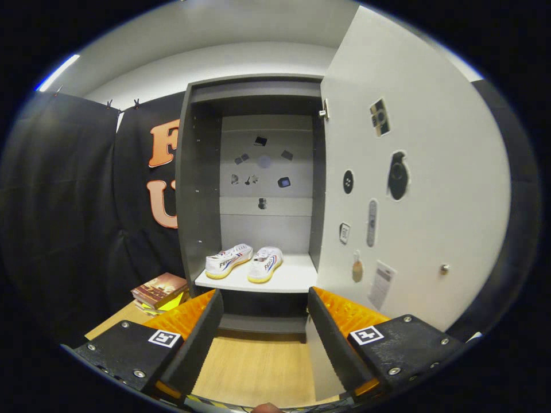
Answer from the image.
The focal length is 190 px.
**Question:** Estimate how far from the lens the cabinet shelf seen at (290, 277) is. Answer in centimetres.
**Answer:** Somewhere near 48.0 cm.

**Question:** How far does the point at (227, 126) lie from the point of view of this shot? Answer in centimetres.
**Answer:** Depth: 65.9 cm.

**Question:** I'd like to know which is nearer the camera: the point at (118, 139) or the point at (225, 99).
**Answer:** The point at (225, 99), I think.

**Question:** Find the distance between the point at (181, 271) and the camera. Answer in centimetres.
**Answer:** Roughly 89.6 cm from the viewpoint.

**Question:** Tell me how far into the scene the point at (188, 89) sits, measured from the camera. Answer in centimetres.
**Answer:** Around 40.7 cm.

**Question:** Which sits further from the lens, the point at (232, 86) or the point at (251, 215)?
**Answer:** Probably the point at (251, 215).

**Question:** What's the length of the vector from the point at (188, 89) to the cabinet shelf seen at (290, 277)? Answer in centimetres.
**Answer:** I get 69.6 cm.

**Question:** Can you measure the point at (227, 126) to the point at (225, 99)? Answer in centimetres.
**Answer:** It's about 22.2 cm.

